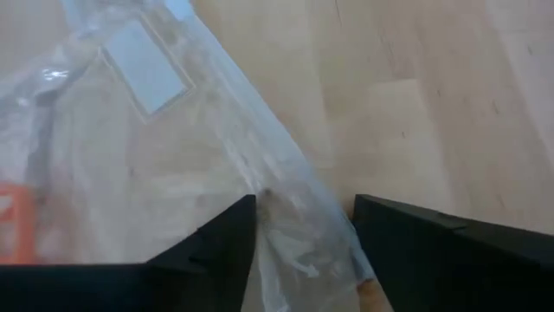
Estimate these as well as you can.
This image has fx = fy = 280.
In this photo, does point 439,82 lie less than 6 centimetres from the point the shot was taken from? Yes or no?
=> no
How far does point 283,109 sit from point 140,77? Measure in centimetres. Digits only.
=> 6.8
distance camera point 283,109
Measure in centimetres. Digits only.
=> 12.1
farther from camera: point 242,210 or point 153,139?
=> point 153,139
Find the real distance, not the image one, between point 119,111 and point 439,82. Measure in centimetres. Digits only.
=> 14.2
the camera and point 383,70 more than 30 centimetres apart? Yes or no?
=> no
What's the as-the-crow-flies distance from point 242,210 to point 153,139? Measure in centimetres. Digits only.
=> 5.9
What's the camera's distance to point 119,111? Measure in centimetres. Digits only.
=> 12.3
